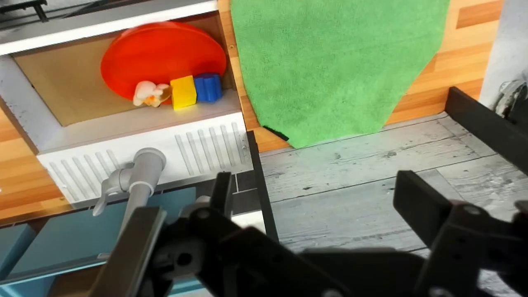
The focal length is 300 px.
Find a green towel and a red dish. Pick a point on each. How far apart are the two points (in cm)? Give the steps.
Green towel: pixel (336, 54), depth: about 46.3 cm
Red dish: pixel (162, 52), depth: about 45.9 cm
Difference in the image plane: about 26.5 cm
Depth difference = 46.3 - 45.9 = 0.4 cm
Total distance = sqrt(difference in the image plane^2 + depth difference^2) = sqrt(26.5^2 + 0.4^2) = 26.5 cm
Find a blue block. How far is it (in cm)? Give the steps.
Location: (208, 86)
Opposite edges: (206, 73), (210, 102)
Span in pixels = sqrt((210 - 206)^2 + (102 - 73)^2) = 29 px
Physical span: about 4.8 cm
Depth = focal length * physical span / span in pixels = 300 * 4.8 / 29 = 49.7 cm
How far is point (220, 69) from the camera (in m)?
0.518
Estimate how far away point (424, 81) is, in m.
0.535
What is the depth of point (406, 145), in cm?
53.8
